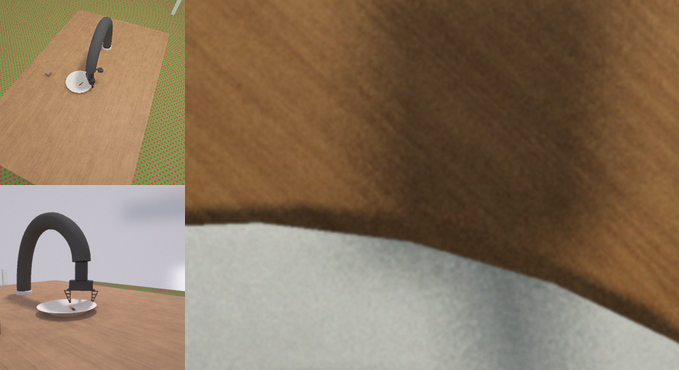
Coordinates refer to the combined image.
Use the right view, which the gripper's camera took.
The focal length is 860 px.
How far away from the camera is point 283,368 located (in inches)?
5.39

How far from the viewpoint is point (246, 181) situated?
138 millimetres

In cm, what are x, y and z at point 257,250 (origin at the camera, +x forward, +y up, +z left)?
(11.4, -0.8, 2.3)

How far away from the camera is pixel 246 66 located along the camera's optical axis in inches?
5.16

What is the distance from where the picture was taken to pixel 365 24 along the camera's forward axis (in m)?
0.127

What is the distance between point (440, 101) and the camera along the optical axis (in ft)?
0.427

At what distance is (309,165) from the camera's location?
0.136 metres

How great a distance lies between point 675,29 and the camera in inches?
4.85

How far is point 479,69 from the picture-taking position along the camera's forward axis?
0.420 ft

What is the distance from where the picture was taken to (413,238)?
138 millimetres
